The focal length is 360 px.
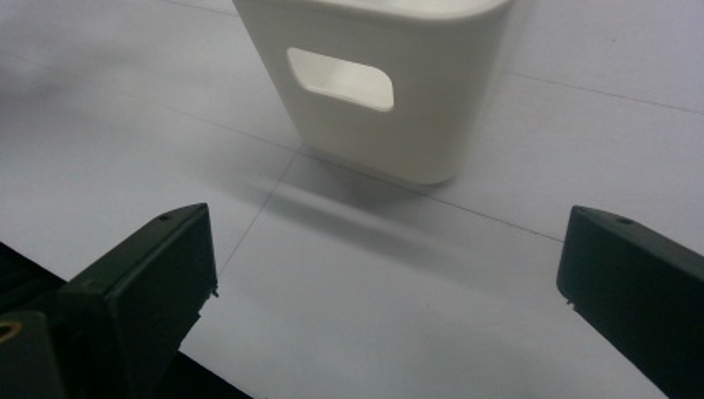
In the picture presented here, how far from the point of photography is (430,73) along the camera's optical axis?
0.105 meters

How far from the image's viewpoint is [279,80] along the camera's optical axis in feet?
0.477

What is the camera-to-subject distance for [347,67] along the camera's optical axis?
21.3cm

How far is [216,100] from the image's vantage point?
22.4 centimetres

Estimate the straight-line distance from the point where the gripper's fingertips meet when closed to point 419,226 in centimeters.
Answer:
5.8

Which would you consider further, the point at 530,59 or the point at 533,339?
the point at 530,59

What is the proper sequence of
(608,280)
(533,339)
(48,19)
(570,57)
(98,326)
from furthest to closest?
(48,19)
(570,57)
(533,339)
(608,280)
(98,326)

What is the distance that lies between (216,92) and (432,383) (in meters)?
0.202

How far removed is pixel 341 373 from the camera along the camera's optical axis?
0.459ft

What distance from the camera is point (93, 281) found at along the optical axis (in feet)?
0.187

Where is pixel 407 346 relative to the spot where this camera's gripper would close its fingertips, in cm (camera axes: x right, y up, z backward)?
(1.3, -5.1, -2.9)

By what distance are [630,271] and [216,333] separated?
0.480 feet

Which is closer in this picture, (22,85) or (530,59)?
(530,59)

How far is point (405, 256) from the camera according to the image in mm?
159

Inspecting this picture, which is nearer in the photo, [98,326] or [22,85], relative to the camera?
[98,326]

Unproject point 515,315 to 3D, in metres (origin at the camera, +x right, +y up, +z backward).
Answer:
(0.065, -0.046, -0.142)

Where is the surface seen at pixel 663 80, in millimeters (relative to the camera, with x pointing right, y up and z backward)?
(164, 62, -188)

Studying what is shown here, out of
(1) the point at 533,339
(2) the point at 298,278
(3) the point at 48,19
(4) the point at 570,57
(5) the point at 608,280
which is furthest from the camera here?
(3) the point at 48,19

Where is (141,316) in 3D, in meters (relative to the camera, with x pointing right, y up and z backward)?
(-0.036, -0.020, -0.062)

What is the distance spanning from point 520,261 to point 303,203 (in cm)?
10.2

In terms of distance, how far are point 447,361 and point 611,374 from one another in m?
0.057

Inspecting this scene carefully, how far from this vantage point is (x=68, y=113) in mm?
236

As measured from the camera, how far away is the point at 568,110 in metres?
0.186

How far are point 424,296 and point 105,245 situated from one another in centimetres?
16.0

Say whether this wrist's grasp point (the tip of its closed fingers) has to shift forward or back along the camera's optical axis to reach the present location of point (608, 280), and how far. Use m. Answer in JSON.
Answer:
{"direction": "back", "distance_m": 0.033}

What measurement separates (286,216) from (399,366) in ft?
0.277

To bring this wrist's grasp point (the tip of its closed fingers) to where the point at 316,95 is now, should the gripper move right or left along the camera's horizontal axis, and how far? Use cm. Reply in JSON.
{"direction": "left", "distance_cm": 2.3}
